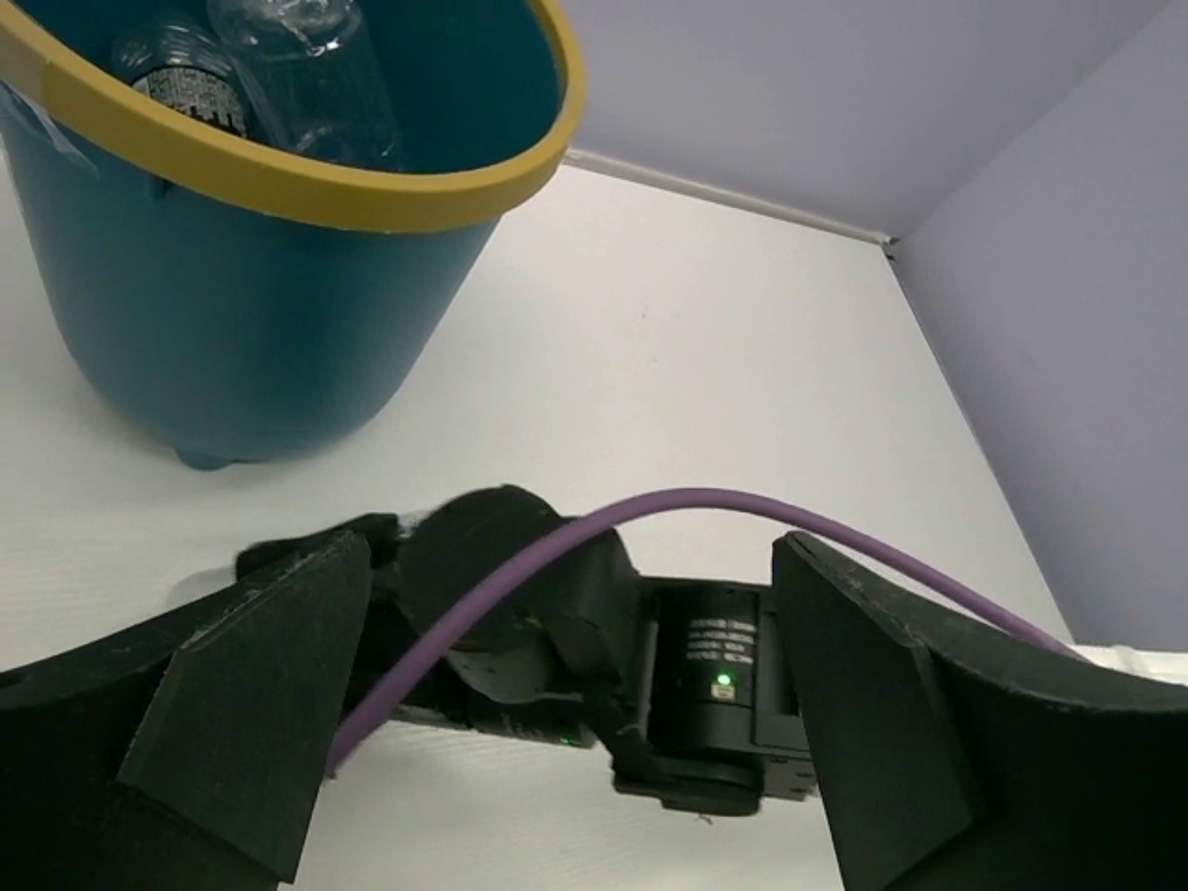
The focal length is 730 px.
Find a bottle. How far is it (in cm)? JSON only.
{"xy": [303, 54], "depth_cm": 32.2}
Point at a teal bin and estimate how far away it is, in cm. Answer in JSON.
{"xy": [249, 307], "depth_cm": 29.8}
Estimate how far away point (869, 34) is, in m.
0.75
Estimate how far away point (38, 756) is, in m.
0.06
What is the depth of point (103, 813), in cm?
6.9
